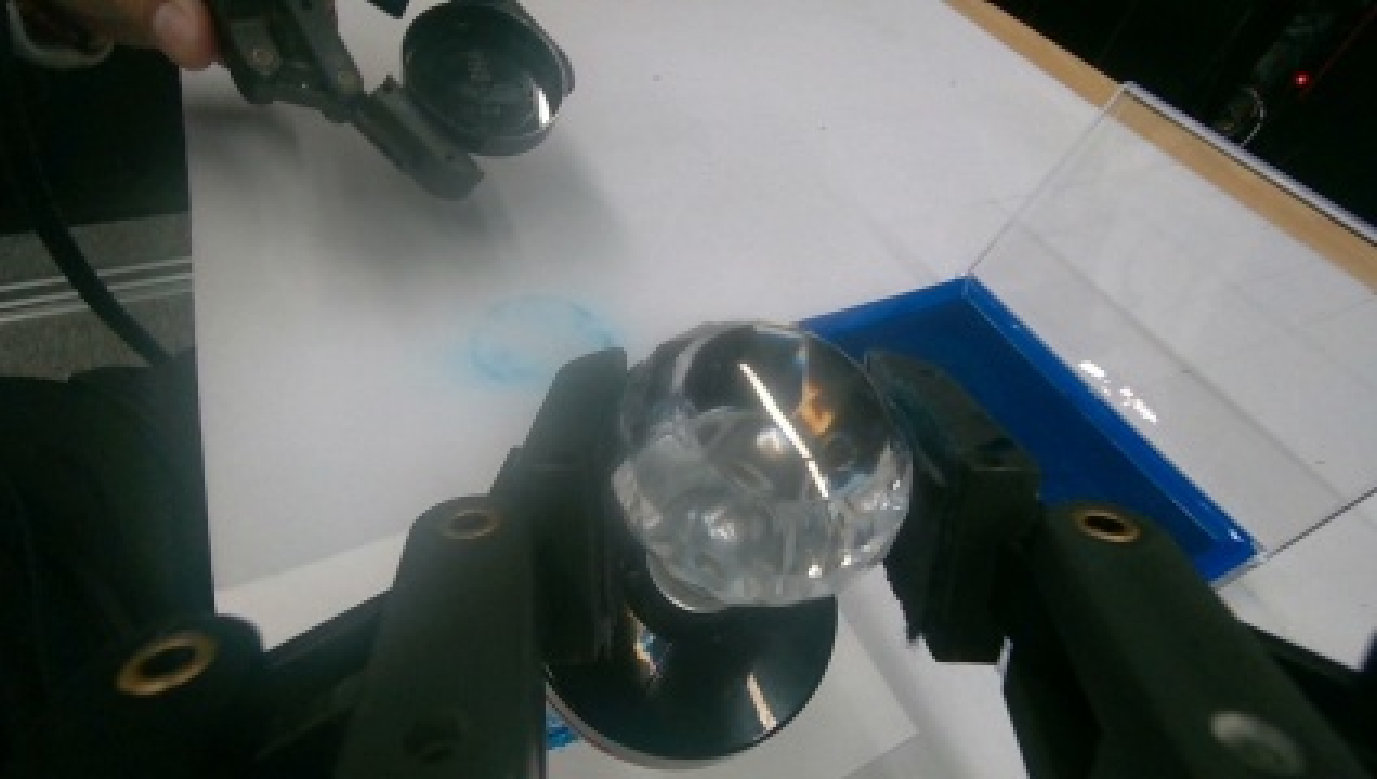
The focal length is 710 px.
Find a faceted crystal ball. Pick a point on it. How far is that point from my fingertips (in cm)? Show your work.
Where the fingertips would meet: pixel (742, 430), depth: about 11.2 cm
Faceted crystal ball: pixel (761, 478), depth: about 8.1 cm
Ahead = object depth - fingertip depth = 8.1 - 11.2 = -3.1 cm
Right of the fingertips: about 0.0 cm
Down from the fingertips: about 0.4 cm
Straight-line distance = sqrt(ahead^2 + right^2 + down^2) = sqrt((-3.1)^2 + 0.0^2 + 0.4^2) = 3.1 cm
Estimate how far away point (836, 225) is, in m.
0.319
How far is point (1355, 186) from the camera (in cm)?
149.5
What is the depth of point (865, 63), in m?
0.438
